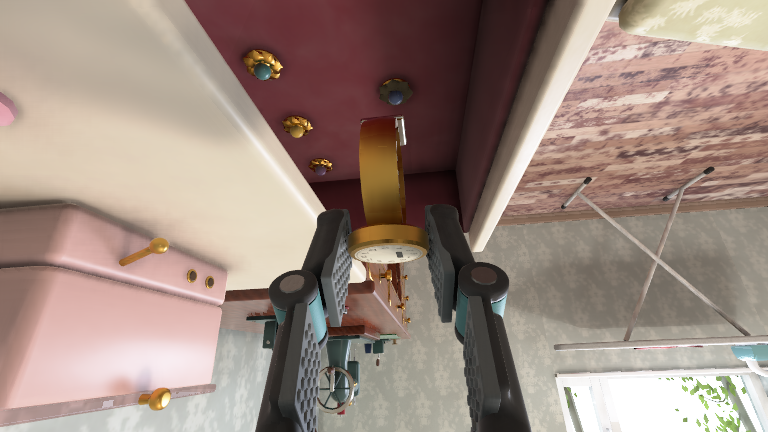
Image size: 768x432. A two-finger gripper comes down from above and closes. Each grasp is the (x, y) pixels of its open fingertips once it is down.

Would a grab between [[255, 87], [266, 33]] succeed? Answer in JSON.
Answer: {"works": true}

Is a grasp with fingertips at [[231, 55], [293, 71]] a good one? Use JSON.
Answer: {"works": true}

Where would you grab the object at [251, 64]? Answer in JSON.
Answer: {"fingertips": [[228, 52], [295, 73]]}

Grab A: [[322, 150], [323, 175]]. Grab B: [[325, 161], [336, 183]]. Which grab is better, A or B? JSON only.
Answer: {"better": "A", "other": "blocked"}

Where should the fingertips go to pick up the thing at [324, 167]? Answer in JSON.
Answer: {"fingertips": [[315, 151], [328, 175]]}

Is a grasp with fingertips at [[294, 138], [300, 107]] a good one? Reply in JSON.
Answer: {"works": true}

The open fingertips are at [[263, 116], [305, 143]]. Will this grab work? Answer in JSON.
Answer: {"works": false, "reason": "slips"}

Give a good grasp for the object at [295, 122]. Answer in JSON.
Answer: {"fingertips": [[294, 140], [299, 105]]}

